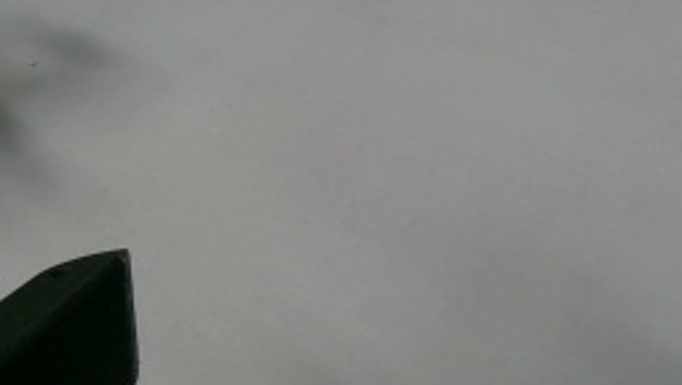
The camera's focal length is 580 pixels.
Estimate the distance from the camera to the spot at pixel (439, 217). Answer: Around 0.201m
please estimate depth for the spot at pixel (52, 209) Answer: Around 0.267m
Need to know the nearer one: the spot at pixel (49, 364) or the spot at pixel (562, 212). Answer: The spot at pixel (49, 364)
Please report the distance between the lens and the spot at pixel (199, 247). Answer: Around 0.224m
Which is farther away in this picture, the spot at pixel (308, 17) or the spot at pixel (92, 364)? Answer: The spot at pixel (308, 17)
